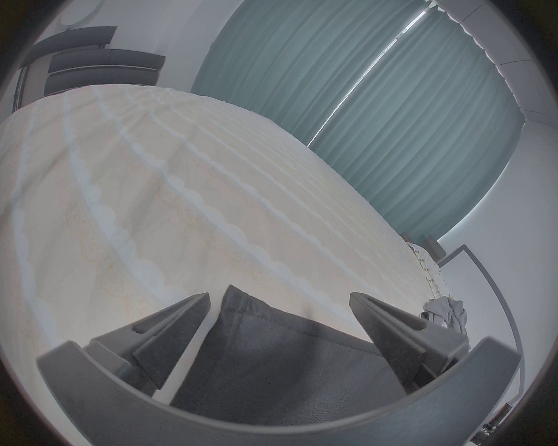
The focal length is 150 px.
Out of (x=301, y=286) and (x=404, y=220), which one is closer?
(x=301, y=286)

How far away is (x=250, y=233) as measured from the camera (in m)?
0.153

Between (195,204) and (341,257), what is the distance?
216mm

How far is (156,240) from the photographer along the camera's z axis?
9.2 centimetres

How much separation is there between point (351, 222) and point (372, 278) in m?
0.169

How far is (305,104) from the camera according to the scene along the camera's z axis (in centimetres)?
105.5

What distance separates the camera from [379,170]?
3.648 feet

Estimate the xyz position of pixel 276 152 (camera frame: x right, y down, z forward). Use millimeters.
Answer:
(-6, -206, 410)

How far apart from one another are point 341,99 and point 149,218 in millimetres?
1437

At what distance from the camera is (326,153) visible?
47.70 inches

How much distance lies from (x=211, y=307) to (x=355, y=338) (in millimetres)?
147

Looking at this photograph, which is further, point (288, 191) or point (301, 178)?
point (301, 178)

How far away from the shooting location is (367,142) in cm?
104.8

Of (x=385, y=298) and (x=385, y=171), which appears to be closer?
(x=385, y=298)

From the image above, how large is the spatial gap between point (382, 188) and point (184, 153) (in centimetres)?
147.0

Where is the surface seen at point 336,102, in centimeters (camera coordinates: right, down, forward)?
(46.6, -97.9, 96.8)

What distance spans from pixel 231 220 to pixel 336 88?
1.412 metres

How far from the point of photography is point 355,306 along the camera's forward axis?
0.269 ft

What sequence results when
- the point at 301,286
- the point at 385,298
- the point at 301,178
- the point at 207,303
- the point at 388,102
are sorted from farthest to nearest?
the point at 388,102
the point at 301,178
the point at 385,298
the point at 301,286
the point at 207,303

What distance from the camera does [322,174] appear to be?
570 millimetres

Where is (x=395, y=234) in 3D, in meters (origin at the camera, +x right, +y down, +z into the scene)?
(0.776, 0.074, 0.849)

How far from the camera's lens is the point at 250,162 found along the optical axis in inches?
10.30

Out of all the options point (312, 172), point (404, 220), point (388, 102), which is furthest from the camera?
point (404, 220)
